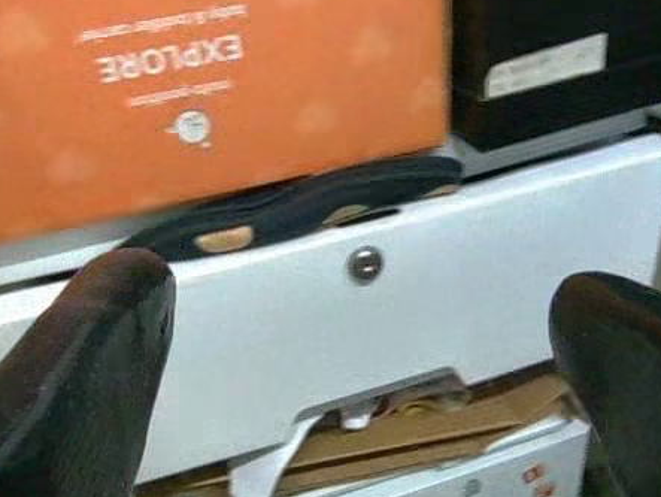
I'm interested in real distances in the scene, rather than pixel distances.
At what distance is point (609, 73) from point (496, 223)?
10.3 cm

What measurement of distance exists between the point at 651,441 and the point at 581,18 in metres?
0.294

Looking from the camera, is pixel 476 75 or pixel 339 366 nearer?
pixel 476 75

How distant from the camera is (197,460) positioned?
0.416 meters

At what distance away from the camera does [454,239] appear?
14.32 inches

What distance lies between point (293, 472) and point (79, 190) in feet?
0.925

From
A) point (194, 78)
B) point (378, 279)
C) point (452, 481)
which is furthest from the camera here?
point (452, 481)

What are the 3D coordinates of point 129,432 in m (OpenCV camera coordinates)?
(-0.026, 0.024, 0.080)

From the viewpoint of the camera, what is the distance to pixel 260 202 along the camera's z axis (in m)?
0.338

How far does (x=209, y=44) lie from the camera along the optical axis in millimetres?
294

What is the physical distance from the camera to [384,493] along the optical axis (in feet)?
1.653

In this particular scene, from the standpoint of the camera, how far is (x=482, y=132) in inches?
13.37

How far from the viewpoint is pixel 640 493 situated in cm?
7.7

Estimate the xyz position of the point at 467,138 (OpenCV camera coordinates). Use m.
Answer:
(0.078, -0.062, 0.346)

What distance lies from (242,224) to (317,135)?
0.209 ft

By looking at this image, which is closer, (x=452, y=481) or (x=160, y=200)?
(x=160, y=200)

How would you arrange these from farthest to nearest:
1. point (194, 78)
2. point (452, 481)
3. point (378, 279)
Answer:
point (452, 481) → point (378, 279) → point (194, 78)

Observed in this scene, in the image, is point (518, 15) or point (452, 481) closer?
point (518, 15)

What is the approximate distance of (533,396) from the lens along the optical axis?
49.6 centimetres

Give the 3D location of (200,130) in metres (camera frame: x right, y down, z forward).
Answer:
(-0.067, -0.060, 0.313)

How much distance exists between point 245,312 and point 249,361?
0.125 ft

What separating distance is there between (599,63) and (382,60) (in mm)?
121

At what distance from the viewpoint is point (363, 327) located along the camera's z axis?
1.259 ft
